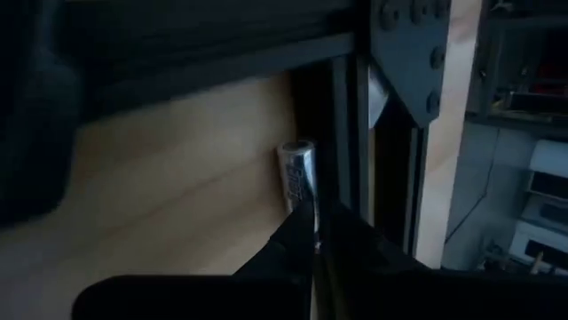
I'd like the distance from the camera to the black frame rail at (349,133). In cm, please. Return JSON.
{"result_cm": 11.4}
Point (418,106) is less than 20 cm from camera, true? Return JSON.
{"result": true}
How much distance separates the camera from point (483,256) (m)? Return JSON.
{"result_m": 3.240}
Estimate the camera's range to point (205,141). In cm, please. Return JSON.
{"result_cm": 9.3}
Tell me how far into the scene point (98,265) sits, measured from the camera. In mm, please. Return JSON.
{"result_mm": 80}
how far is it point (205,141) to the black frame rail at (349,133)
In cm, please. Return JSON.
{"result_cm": 5.5}
